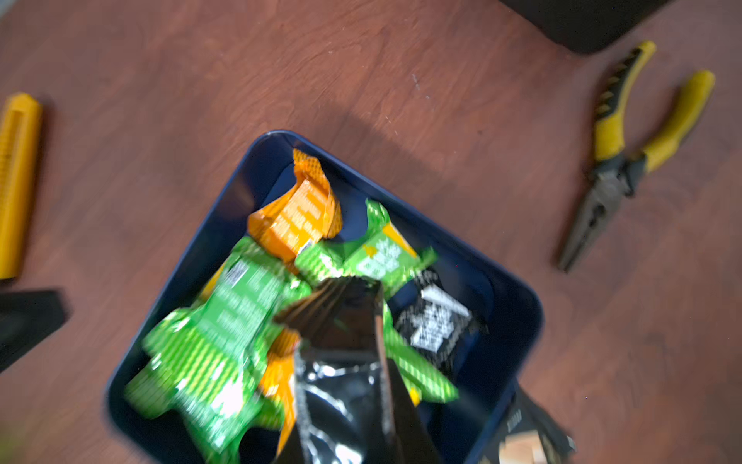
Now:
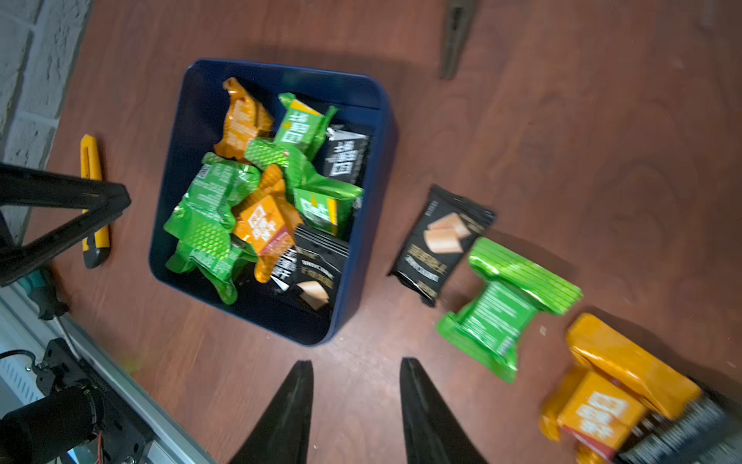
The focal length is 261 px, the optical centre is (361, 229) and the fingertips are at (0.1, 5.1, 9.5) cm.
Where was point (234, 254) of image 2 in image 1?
[250, 411]
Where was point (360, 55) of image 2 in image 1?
[470, 193]
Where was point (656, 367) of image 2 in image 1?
out of view
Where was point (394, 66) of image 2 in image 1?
[507, 227]
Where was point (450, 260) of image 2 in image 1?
out of view
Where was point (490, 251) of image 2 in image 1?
out of view
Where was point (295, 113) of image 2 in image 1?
[386, 240]
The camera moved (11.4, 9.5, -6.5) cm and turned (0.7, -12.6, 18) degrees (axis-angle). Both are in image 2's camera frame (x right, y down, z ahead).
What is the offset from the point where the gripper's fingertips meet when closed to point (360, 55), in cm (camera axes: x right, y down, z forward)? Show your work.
In image 1: (470, 193)
Lens distortion: small
With the camera's turn undone = (470, 193) rotated by (-0.7, 12.6, -18) degrees = (525, 147)
Parallax in x = 525 − 360 = 165 px
Pixels from centre = 525 − 361 = 164 px
Depth = (focal length × move right − pixels from centre × move ahead) / parallax = (261 × 11.4 − 164 × (-6.5)) / 165 = (2975.4 − (-1066)) / 165 = 4041.4 / 165 = 24.5 cm
Right of the camera ≈ -0.1 cm
Down from the camera ≈ -15.3 cm
Offset = (right, down, depth) − fingertips = (-0.1, -15.3, 24.5) − (0.1, 5.1, 9.5) = (-0.2, -20.4, 15.0) cm
Is that point where the fingertips would close? no
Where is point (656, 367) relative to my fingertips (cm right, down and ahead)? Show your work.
In image 1: out of view, so can't triangulate
Estimated depth ≈ 16.5 cm
Right of the camera ≈ 18.7 cm
Down from the camera ≈ 8.1 cm
Offset = (right, down, depth) − fingertips = (18.7, 8.1, 16.5) − (0.1, 5.1, 9.5) = (18.6, 3.0, 7.0) cm
Is that point where the fingertips would close? no
